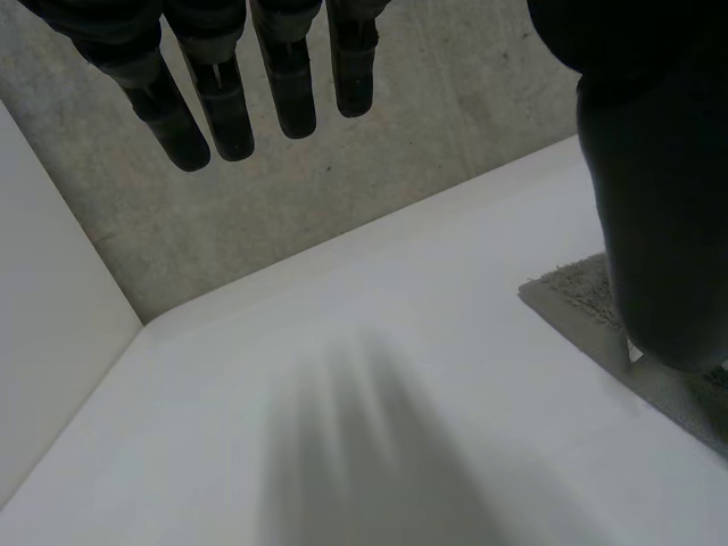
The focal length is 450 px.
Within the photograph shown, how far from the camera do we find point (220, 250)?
673 mm

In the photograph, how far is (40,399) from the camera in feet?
1.399

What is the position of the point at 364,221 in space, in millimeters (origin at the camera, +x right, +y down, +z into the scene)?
(-1, -86, 692)

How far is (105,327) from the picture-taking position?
573 millimetres

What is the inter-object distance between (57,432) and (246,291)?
268 millimetres

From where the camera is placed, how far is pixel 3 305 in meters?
0.433

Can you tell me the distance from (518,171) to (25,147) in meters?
0.673

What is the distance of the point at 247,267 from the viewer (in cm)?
68.5

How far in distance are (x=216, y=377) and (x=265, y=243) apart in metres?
0.292

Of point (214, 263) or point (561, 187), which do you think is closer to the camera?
point (561, 187)

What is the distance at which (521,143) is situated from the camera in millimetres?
698

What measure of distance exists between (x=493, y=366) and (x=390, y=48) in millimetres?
512

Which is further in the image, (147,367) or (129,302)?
(129,302)

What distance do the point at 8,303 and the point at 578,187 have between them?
0.626 meters

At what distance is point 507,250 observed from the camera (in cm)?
44.5

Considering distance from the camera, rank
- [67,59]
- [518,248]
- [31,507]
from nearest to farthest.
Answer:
1. [31,507]
2. [518,248]
3. [67,59]

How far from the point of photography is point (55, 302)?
0.506m

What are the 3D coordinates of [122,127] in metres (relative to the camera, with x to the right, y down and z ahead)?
(-0.331, -0.203, 0.605)

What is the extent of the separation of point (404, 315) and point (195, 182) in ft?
1.320

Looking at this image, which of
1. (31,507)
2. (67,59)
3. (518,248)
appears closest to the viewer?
(31,507)

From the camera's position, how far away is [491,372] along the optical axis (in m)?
0.286

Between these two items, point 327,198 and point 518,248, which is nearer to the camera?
point 518,248

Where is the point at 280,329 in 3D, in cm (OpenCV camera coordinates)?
(-9.1, 5.6, 47.8)
